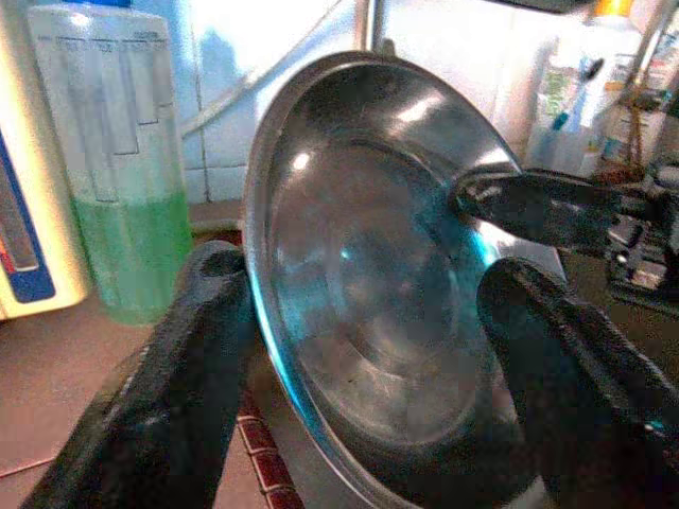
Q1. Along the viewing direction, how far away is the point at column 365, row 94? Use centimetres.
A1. about 16.7 centimetres

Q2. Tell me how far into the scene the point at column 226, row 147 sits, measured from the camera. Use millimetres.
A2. about 433 millimetres

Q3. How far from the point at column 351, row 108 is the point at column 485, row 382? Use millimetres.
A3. about 119 millimetres

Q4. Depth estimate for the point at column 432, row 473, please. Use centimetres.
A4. about 13.4 centimetres

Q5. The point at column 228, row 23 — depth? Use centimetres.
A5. about 38.4 centimetres

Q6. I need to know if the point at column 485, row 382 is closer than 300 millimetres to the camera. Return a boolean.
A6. true

